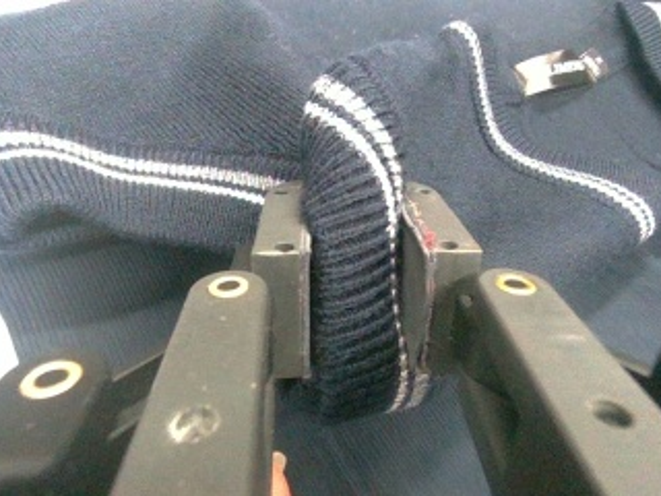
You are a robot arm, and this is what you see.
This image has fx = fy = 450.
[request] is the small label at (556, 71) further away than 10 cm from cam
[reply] Yes
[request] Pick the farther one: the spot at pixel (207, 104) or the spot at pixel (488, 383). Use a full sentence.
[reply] Comparing how far the spot at pixel (207, 104) and the spot at pixel (488, 383) are from the camera, the farther is the spot at pixel (207, 104).
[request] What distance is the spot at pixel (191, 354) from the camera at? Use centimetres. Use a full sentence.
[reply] The camera sees the spot at pixel (191, 354) at a depth of 6 cm.
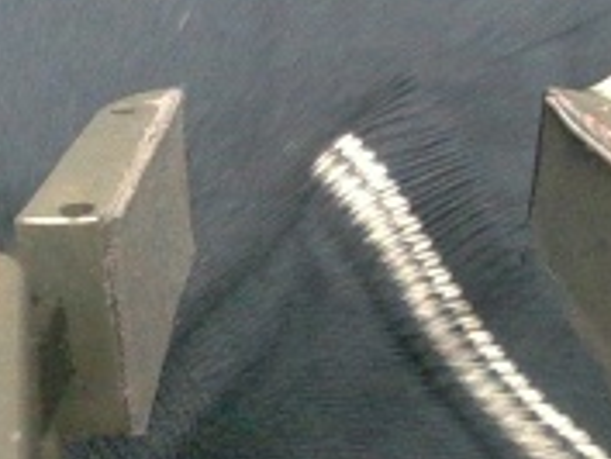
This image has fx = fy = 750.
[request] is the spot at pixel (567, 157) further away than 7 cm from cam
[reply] Yes
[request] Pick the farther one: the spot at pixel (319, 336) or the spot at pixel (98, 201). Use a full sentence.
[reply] Comparing how far the spot at pixel (319, 336) and the spot at pixel (98, 201) are from the camera, the farther is the spot at pixel (319, 336).
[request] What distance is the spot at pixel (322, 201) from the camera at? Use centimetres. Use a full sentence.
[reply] The camera sees the spot at pixel (322, 201) at a depth of 13 cm.
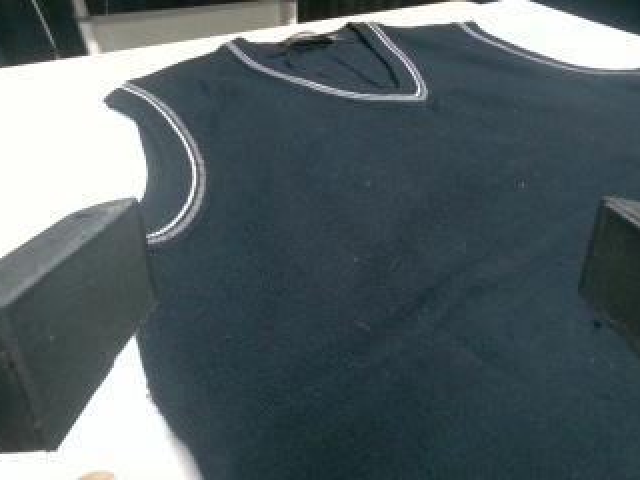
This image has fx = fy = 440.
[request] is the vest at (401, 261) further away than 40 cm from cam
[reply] No
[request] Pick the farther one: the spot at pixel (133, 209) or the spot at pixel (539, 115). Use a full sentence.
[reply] Comparing how far the spot at pixel (133, 209) and the spot at pixel (539, 115) are from the camera, the farther is the spot at pixel (539, 115).
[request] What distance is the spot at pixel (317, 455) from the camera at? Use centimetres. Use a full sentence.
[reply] The camera sees the spot at pixel (317, 455) at a depth of 14 cm.
